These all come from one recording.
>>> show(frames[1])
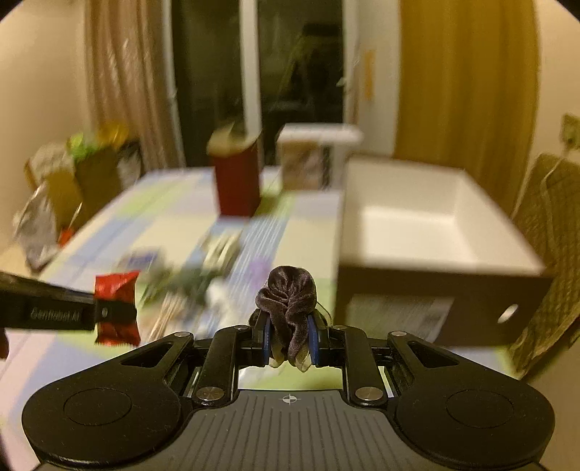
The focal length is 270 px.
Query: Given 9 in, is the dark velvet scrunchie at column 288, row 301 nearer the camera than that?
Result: Yes
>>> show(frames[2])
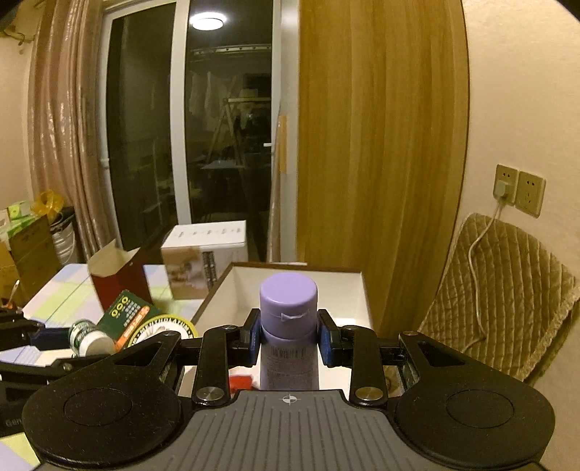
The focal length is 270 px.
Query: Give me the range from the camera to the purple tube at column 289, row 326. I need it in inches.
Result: 4.3 in
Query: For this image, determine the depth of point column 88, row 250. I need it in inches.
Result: 56.3 in
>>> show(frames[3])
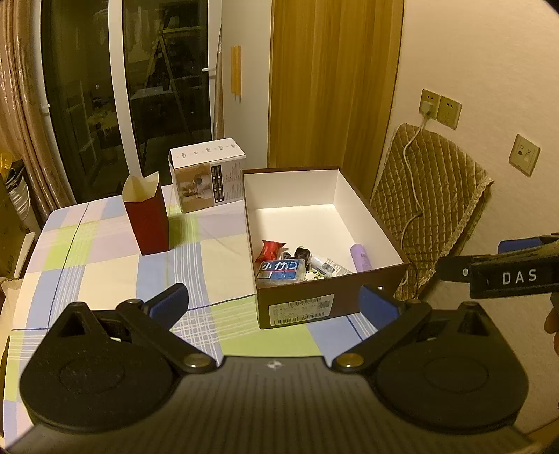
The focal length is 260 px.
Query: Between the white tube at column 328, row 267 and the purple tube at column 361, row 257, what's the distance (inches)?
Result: 2.9 in
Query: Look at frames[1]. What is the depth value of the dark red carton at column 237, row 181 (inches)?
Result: 18.6 in
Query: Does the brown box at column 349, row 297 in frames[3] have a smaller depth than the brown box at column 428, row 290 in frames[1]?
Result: No
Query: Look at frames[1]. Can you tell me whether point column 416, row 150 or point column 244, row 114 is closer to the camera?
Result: Point column 416, row 150
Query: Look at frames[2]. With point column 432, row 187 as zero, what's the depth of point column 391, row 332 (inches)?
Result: 8.9 in
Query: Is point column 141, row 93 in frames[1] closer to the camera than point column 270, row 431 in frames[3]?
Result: No
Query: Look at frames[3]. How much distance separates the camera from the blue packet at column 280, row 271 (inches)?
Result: 17.8 in
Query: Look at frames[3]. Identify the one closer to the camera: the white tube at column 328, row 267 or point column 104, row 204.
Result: The white tube at column 328, row 267
